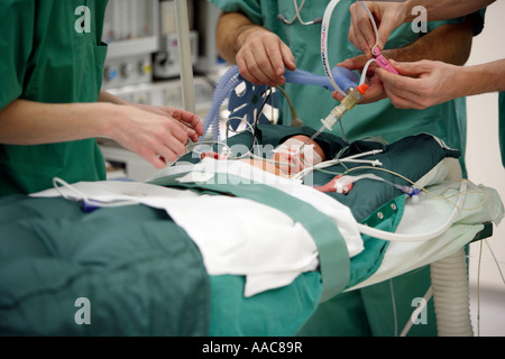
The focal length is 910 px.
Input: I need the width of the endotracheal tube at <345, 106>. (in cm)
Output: Roughly 2 centimetres.
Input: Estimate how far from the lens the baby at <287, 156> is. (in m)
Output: It's about 1.63 metres away.
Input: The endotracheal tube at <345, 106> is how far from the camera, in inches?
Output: I'd estimate 61 inches.
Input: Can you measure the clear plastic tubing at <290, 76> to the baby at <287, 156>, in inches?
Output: Roughly 6 inches in a straight line.
